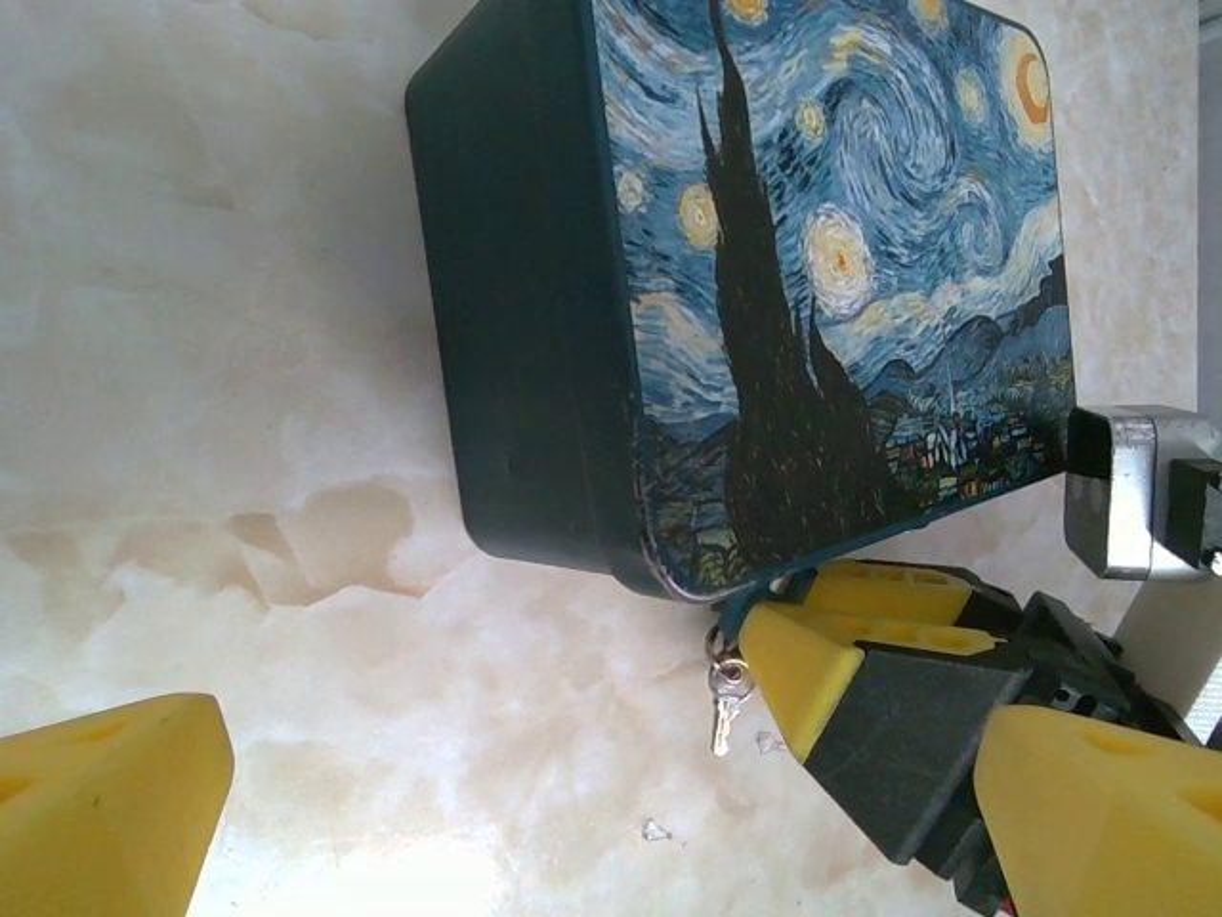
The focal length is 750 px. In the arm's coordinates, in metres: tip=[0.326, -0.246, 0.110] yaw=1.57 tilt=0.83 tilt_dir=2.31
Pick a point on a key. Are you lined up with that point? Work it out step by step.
Key: pixel (724, 721)
Going straight down, the gripper lands at: (339, 638)
Error right in the picture: about 0.121 m
Error up in the picture: about -0.037 m
Picture right, in the arm's axes = (cos(yaw), sin(yaw)) = (cos(1.57), sin(1.57)) = (0.001, 1.000)
Picture up, in the arm's axes = (-sin(yaw), cos(yaw)) = (-1.000, 0.001)
Move = error right * picture right + error up * picture up = 0.121 * (0.001, 1.000) + (-0.037) * (-1.000, 0.001) = (0.037, 0.121) m
Goal = tip + move = (0.326, -0.246) + (0.037, 0.121) = (0.363, -0.125) m
Length of the move = sqrt(0.037^2 + 0.121^2) = 0.127 m
Lined up (within 0.02 m)? 0.127 >= 0.02, so no
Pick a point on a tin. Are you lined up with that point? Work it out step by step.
Tin: pixel (821, 287)
Going straight down, the gripper lands at: (339, 638)
Error right in the picture: about 0.070 m
Error up in the picture: about 0.075 m
Picture right, in the arm's axes = (cos(yaw), sin(yaw)) = (cos(1.57), sin(1.57)) = (0.001, 1.000)
Picture up, in the arm's axes = (-sin(yaw), cos(yaw)) = (-1.000, 0.001)
Move = error right * picture right + error up * picture up = 0.070 * (0.001, 1.000) + 0.075 * (-1.000, 0.001) = (-0.075, 0.070) m
Goal = tip + move = (0.326, -0.246) + (-0.075, 0.070) = (0.251, -0.176) m
Length of the move = sqrt((-0.075)^2 + 0.070^2) = 0.103 m
Lined up (within 0.02 m)? 0.103 >= 0.02, so no
